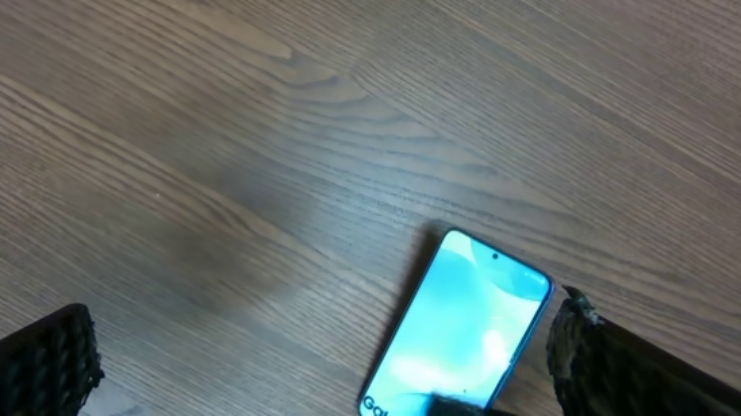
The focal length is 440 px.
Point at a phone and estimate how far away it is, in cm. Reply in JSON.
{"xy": [480, 299], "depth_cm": 33.3}
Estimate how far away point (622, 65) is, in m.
0.364
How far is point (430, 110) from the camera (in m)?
0.346
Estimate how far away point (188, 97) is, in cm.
32.9
